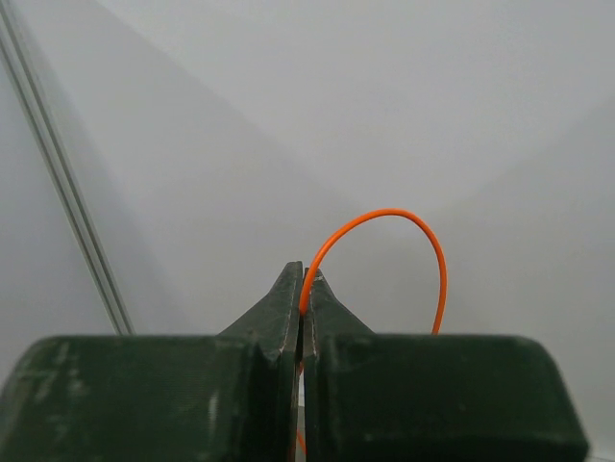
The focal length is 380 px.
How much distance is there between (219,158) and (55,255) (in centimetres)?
40.3

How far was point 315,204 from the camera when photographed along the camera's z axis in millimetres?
600

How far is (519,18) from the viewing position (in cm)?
41.9

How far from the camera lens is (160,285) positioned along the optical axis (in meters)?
0.81

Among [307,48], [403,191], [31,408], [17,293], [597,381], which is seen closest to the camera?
[31,408]

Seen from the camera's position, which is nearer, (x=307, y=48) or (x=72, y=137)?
(x=307, y=48)

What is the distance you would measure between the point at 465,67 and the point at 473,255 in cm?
26.1

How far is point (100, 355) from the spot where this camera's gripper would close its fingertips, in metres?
0.12

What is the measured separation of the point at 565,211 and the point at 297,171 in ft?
1.23

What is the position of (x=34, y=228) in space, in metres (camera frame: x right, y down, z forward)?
(-0.508, -0.004, 0.688)

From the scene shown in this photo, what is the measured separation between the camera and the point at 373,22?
18.38 inches

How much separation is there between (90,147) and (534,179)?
73.5 centimetres

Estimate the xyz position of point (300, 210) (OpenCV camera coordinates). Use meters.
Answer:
(-0.014, -0.033, 0.613)

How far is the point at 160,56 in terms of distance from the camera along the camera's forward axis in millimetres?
574

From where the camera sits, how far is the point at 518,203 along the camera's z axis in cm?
50.3

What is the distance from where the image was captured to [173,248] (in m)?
0.74

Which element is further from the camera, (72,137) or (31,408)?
(72,137)

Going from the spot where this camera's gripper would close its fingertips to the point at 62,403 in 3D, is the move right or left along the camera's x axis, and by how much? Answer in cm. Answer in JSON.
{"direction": "left", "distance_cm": 1.7}

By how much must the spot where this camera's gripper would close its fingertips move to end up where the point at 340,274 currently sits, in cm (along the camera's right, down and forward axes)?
(5.7, 5.8, 49.6)

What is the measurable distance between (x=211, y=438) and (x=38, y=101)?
0.85m

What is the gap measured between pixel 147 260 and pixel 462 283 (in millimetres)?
610

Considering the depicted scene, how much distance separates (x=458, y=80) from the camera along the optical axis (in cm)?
46.3

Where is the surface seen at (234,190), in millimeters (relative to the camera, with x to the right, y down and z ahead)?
(-125, -68, 636)

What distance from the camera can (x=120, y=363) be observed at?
3.3 cm

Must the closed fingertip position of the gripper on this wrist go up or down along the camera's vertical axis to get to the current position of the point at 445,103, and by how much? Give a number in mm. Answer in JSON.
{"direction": "up", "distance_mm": 180}

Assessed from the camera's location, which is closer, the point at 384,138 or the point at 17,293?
the point at 384,138

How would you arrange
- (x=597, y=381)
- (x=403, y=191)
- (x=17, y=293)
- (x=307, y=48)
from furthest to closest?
(x=17, y=293) → (x=597, y=381) → (x=403, y=191) → (x=307, y=48)
